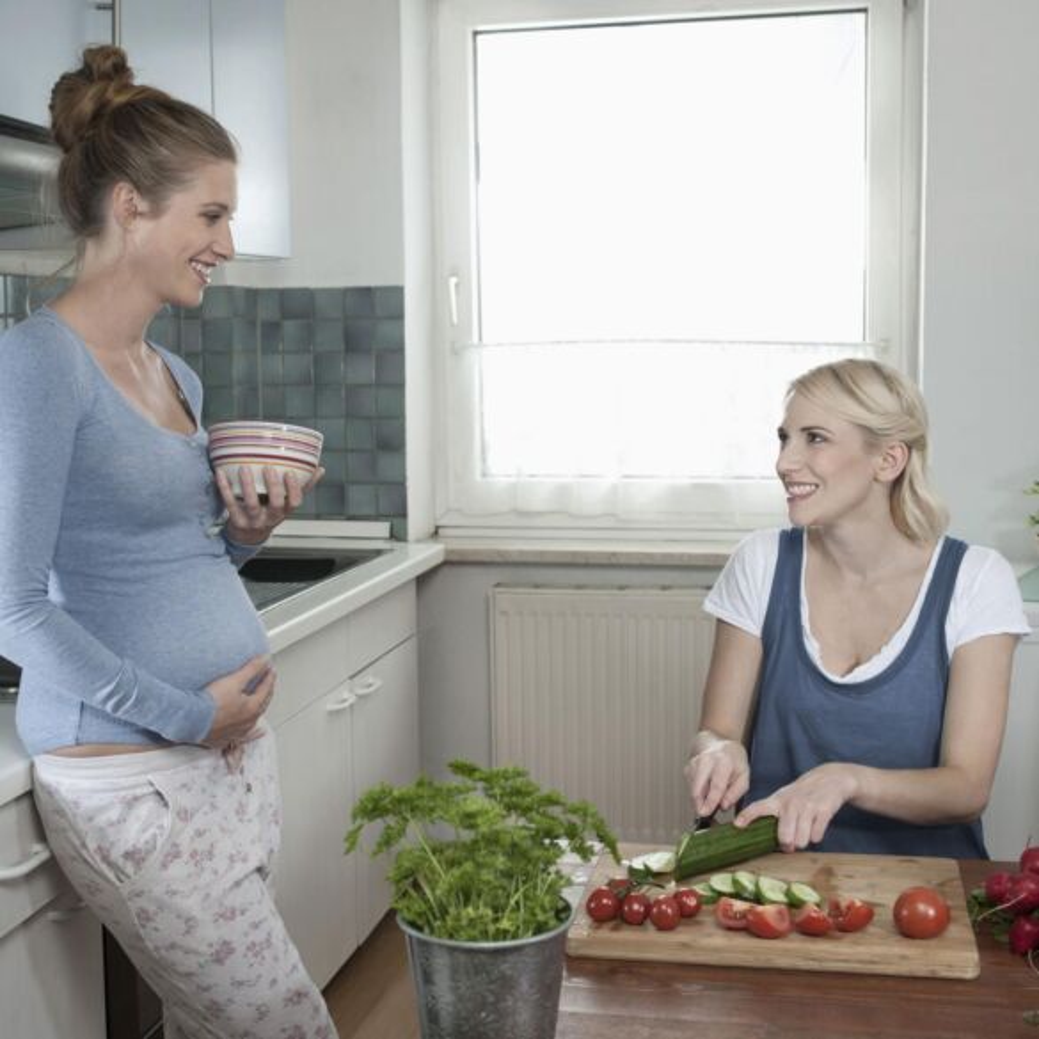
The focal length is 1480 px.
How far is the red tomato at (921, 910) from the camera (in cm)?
144.3
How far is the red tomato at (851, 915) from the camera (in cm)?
145.3
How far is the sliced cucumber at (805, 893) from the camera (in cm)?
150.9
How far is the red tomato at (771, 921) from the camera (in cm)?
143.7
